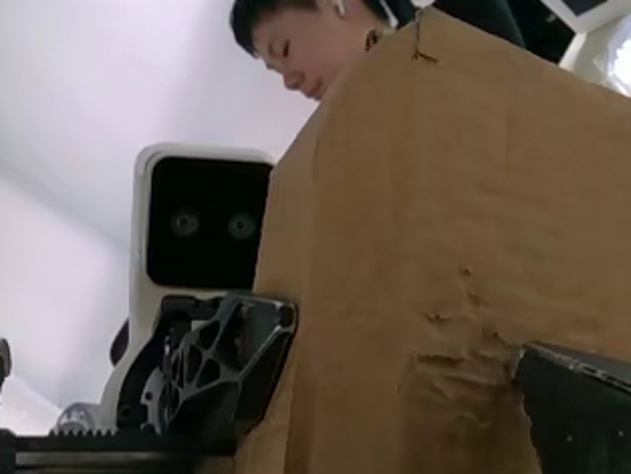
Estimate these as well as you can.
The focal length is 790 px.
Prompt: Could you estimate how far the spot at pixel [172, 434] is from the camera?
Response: 16.4cm

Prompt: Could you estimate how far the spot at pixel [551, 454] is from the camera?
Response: 9.3cm

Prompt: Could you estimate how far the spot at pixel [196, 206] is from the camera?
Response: 23.3cm

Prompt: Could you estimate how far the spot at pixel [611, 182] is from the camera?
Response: 12.4cm

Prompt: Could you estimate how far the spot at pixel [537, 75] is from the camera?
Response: 12.1cm

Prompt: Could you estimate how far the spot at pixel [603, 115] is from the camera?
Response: 12.6cm

